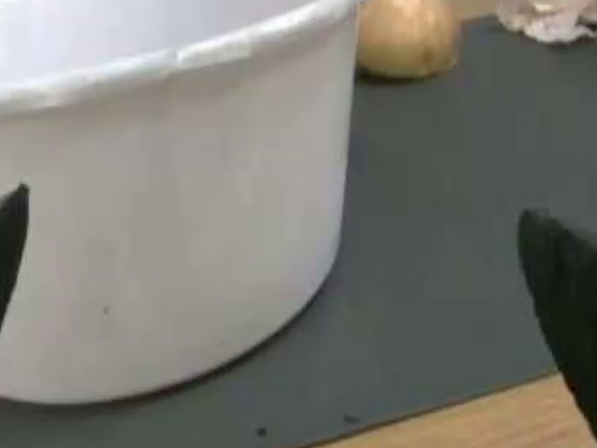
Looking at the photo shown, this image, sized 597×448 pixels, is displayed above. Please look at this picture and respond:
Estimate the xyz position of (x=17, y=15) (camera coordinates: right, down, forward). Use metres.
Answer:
(-0.153, -0.086, 0.331)

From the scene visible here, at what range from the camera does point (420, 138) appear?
38.2cm

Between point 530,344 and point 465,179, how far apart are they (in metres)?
0.118

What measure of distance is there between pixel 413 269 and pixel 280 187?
84 mm

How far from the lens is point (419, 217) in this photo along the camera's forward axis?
304 millimetres

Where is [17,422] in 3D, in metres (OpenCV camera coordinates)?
(-0.097, 0.051, 0.209)

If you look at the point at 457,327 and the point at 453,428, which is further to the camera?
the point at 457,327

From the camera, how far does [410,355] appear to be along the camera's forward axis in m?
0.226

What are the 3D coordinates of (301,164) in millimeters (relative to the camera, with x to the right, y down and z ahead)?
(0, -15, 213)

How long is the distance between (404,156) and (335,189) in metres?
0.124

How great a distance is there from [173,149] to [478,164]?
0.213 meters

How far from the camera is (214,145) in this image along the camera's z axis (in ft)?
0.603

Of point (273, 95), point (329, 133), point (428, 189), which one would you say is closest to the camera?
point (273, 95)

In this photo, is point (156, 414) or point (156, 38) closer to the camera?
point (156, 414)

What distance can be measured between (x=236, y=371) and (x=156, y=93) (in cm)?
8.7

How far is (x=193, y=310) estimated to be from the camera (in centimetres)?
20.4

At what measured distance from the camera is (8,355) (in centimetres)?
20.1

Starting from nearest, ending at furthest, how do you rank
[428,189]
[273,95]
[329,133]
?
[273,95], [329,133], [428,189]

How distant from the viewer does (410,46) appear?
0.459m

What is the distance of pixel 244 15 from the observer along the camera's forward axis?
34.4 centimetres

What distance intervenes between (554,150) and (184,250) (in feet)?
0.764

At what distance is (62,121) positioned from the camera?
163mm

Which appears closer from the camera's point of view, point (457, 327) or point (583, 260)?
point (583, 260)
